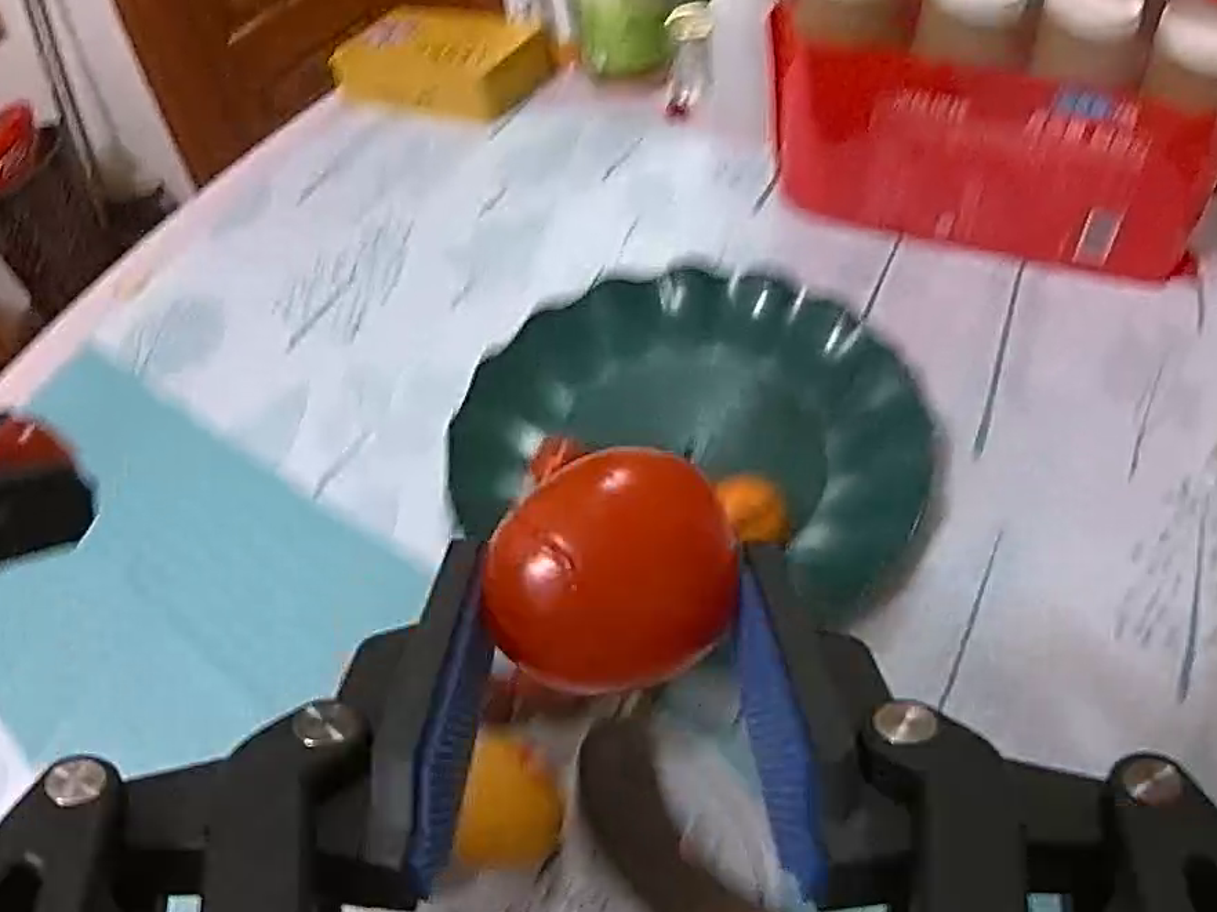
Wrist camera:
What's the distance from my viewpoint to the larger tomato near <610, 573>?
That's 10.4 centimeters.
What's the minimum gripper opening that fits around the larger tomato near <610, 573>?
Just about 3.5 centimeters.
In terms of depth, which comes first from the camera: the dark green scalloped plate near <741, 373> or the yellow carton near <450, 62>?
The dark green scalloped plate sits closer.
